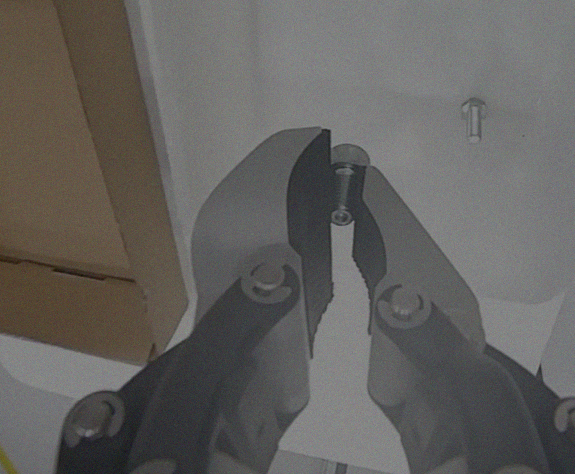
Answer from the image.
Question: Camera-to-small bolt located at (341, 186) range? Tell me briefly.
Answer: Roughly 13.1 cm from the viewpoint.

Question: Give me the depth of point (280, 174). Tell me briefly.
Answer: I'd estimate 11.3 cm.

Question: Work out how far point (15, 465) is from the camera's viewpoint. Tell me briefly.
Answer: Roughly 287.7 cm.

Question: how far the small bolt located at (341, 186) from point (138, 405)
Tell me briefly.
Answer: approx 7.3 cm

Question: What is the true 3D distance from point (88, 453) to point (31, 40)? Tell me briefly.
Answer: I get 34.7 cm.

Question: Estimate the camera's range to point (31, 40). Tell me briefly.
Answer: Approximately 34.0 cm.

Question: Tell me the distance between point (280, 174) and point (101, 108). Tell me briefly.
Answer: My estimate is 22.1 cm.

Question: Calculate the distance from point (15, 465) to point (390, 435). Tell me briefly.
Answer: 301.4 cm or so.

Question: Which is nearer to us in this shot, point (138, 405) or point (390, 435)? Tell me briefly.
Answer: Going with point (138, 405).

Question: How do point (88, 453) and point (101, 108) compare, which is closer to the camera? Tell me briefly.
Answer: Point (88, 453) is closer.

